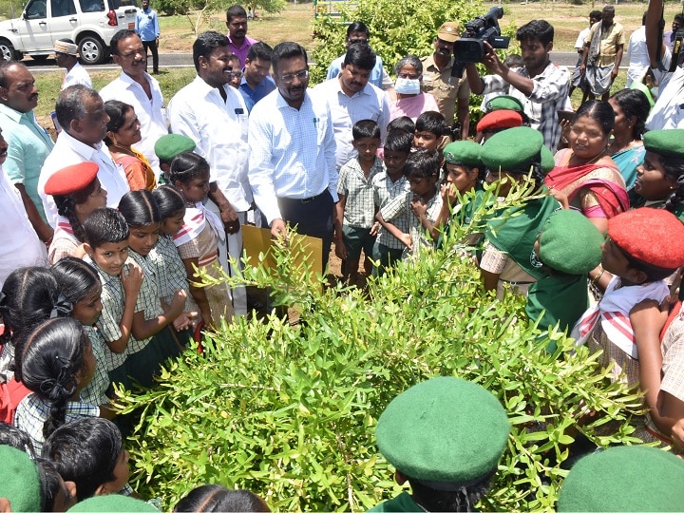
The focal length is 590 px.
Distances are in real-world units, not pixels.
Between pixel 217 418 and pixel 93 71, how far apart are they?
14.1m

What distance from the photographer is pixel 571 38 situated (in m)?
17.5

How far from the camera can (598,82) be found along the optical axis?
8.84 metres

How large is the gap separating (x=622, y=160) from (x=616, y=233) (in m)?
1.87

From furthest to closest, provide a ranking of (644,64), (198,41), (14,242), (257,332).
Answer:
1. (644,64)
2. (198,41)
3. (14,242)
4. (257,332)

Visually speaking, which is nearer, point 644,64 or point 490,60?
point 490,60

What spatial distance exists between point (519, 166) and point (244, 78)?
337cm

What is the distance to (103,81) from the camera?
497 inches

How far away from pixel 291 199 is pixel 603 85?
6841mm

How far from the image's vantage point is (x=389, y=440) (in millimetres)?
1255

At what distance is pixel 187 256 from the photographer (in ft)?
10.2

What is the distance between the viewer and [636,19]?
2009 cm

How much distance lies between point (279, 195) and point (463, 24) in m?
4.21

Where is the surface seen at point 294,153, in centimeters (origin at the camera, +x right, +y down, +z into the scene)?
(-31, -66, 374)

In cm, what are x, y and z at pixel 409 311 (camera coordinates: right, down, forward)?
(22, 18, 192)

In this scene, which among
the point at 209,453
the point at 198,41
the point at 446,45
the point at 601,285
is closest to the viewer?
the point at 209,453

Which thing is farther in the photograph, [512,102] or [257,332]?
[512,102]

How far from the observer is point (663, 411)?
178 cm

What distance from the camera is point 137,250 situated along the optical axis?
107 inches

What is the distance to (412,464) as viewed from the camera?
1.21 meters

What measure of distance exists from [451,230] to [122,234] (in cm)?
138

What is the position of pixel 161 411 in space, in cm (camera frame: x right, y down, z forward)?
(-55, 47, 177)

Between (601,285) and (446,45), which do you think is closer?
(601,285)
